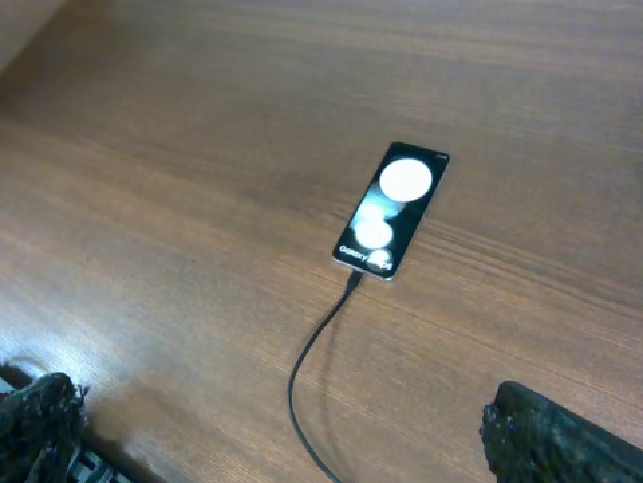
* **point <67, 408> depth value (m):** 0.088
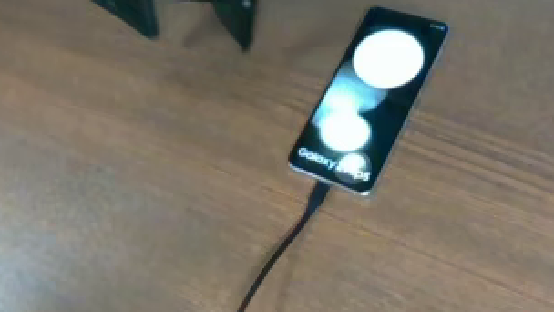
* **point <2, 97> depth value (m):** 0.568
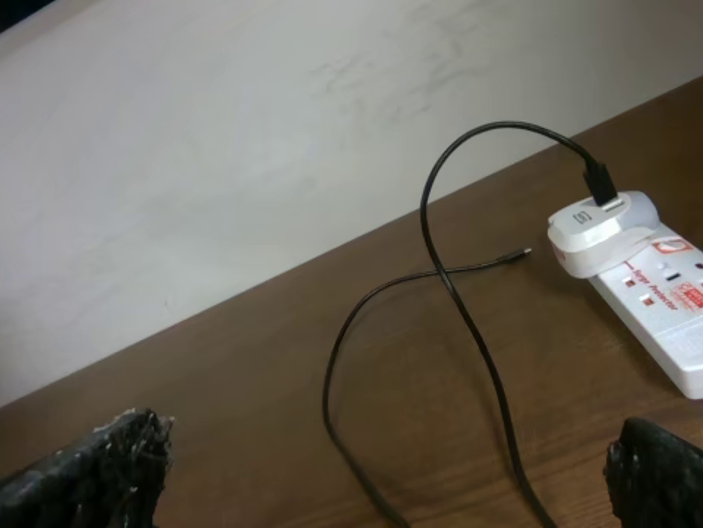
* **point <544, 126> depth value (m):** 0.567
